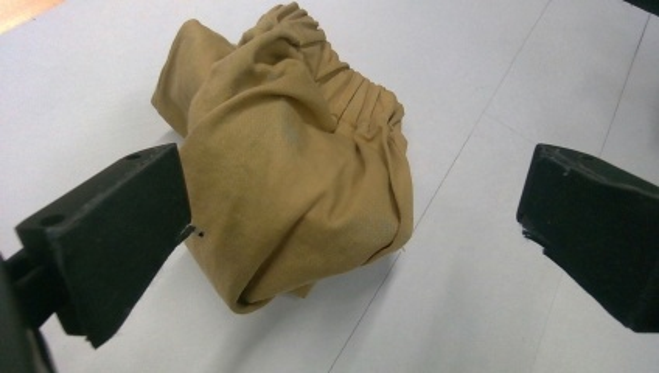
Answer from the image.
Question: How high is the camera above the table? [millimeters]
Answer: Approx. 192 mm

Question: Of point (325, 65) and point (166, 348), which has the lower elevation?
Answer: Point (166, 348)

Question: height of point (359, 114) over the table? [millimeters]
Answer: Approx. 48 mm

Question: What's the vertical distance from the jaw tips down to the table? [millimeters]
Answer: Approx. 98 mm

